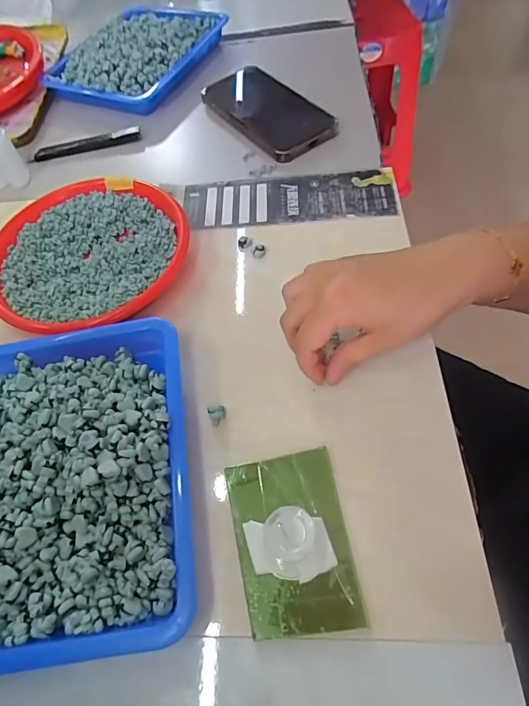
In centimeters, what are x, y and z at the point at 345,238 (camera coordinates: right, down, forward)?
(7.3, -10.2, 40.5)

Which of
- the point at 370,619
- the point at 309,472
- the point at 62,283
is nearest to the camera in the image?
the point at 370,619

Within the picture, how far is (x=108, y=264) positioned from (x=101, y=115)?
28.5 cm

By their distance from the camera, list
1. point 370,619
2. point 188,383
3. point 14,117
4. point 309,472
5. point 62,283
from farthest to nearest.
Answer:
point 14,117, point 62,283, point 188,383, point 309,472, point 370,619

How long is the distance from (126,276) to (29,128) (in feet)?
0.961

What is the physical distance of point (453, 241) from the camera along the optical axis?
283 mm

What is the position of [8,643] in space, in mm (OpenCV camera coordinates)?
(-139, 158, 219)

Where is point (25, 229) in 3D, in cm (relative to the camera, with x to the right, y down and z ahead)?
(-22.3, -11.3, 40.3)

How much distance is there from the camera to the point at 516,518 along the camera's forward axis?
14.26 inches

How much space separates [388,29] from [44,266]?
1484mm

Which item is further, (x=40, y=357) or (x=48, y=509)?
(x=40, y=357)

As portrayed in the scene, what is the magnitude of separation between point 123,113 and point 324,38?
0.286m

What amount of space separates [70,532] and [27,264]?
9.79 inches

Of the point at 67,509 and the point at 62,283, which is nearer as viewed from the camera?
the point at 67,509

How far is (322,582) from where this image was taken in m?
0.239

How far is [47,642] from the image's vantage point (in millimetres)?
214

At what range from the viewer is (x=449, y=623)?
0.229 metres

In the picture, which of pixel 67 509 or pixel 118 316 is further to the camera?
pixel 118 316

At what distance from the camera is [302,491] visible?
27.0 cm

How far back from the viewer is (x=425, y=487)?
10.60 inches

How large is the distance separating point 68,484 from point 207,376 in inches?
4.74

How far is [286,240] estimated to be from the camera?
1.326 feet

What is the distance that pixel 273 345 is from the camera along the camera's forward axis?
34.9 cm
